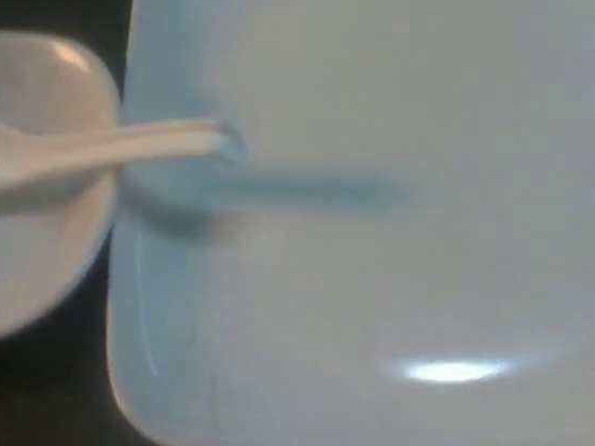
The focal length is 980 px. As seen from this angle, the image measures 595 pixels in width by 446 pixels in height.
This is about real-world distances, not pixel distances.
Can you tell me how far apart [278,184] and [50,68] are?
0.10 m

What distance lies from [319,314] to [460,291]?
51 millimetres

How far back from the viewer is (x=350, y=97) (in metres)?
0.39

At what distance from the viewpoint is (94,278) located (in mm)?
375

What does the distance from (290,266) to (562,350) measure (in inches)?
4.06

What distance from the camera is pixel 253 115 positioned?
39.7cm

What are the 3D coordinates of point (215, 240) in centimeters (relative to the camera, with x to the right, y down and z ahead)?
(-3.1, 0.7, 37.4)

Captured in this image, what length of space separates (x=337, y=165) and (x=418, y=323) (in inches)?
2.91

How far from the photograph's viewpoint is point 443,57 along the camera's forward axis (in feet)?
1.29

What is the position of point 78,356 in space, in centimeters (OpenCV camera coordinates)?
(-7.9, 4.8, 36.1)

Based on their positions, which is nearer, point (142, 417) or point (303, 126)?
point (142, 417)

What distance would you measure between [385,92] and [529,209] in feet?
0.26

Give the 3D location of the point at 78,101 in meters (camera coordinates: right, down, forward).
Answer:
(-0.084, -0.047, 0.385)

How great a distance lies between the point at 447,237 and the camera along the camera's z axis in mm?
357

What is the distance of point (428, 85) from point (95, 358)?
0.541 feet

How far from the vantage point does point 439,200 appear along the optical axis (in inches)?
14.36

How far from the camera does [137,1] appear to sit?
1.339 ft

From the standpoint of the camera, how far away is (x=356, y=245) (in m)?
0.36

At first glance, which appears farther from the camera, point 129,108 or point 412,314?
point 129,108

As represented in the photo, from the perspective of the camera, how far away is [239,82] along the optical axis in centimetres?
40.6
